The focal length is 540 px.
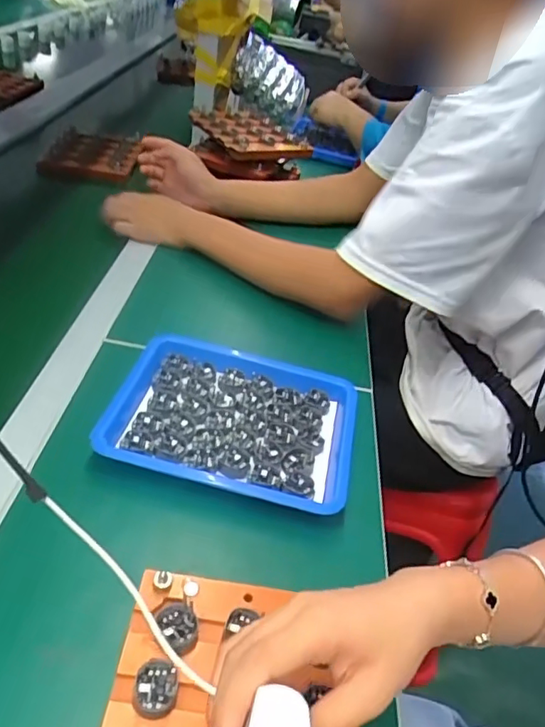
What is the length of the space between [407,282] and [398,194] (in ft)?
0.31

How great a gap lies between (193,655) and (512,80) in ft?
1.81

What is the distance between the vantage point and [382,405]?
0.80m

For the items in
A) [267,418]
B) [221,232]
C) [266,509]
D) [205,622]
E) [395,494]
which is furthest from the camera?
[395,494]

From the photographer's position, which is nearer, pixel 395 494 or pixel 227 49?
pixel 395 494

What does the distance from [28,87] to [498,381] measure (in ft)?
3.79

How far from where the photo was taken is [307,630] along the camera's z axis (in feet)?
0.84

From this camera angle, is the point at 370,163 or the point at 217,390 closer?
the point at 217,390

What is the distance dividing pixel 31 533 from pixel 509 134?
20.86 inches

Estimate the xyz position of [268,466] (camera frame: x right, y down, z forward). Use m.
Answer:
(-0.003, 0.090, 0.474)

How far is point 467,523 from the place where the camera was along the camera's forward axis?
0.85m

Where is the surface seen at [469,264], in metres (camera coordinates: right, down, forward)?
(0.215, -0.109, 0.595)

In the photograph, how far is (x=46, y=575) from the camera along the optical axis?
360mm

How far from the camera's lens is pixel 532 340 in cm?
67.1

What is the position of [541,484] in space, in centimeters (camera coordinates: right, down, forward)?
(54.0, 24.3, 109.1)

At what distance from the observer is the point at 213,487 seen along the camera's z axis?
0.44 meters

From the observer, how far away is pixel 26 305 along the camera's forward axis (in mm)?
1086

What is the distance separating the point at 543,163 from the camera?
56.3cm

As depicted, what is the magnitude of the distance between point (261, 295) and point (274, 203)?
21.7 cm

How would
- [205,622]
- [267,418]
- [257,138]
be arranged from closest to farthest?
1. [205,622]
2. [267,418]
3. [257,138]

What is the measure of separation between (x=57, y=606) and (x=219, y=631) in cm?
10.7

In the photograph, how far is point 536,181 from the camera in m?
0.56

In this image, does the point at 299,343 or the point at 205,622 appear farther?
the point at 299,343
